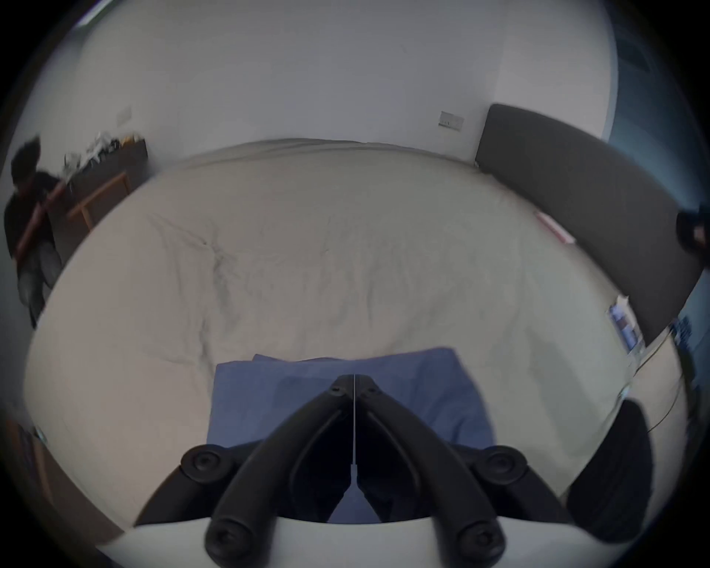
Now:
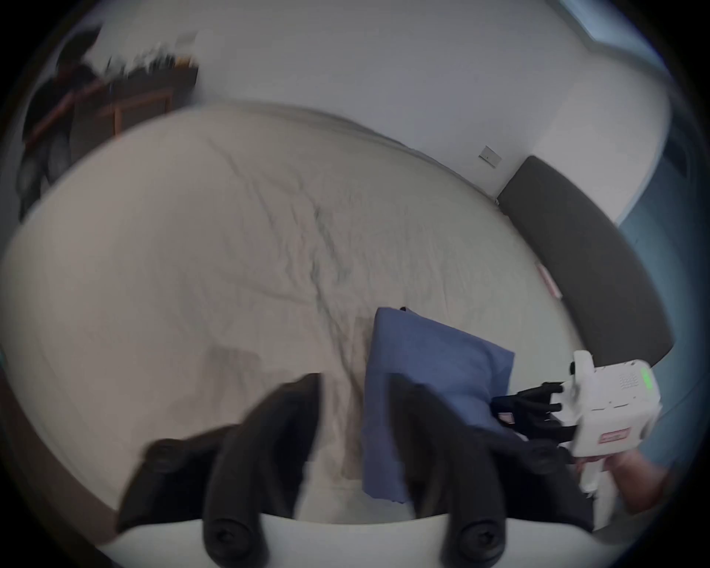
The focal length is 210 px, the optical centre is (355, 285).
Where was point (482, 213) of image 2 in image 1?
[454, 182]
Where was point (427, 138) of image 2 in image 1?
[378, 126]
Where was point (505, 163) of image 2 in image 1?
[469, 121]
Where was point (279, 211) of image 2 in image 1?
[187, 274]
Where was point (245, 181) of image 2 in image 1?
[168, 253]
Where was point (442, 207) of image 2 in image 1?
[390, 193]
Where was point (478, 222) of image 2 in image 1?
[445, 193]
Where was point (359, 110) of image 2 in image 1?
[300, 125]
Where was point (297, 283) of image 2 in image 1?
[189, 344]
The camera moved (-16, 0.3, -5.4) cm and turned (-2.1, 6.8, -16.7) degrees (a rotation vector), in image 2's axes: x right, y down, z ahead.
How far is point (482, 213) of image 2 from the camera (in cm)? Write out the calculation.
Same point in image 1: (454, 182)
Lens distortion: too large to triangulate
Depth by eye ≈ 79.0 cm
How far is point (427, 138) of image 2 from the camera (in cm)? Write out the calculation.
Same point in image 1: (378, 126)
Lens distortion: too large to triangulate
Depth by eye ≈ 105.2 cm
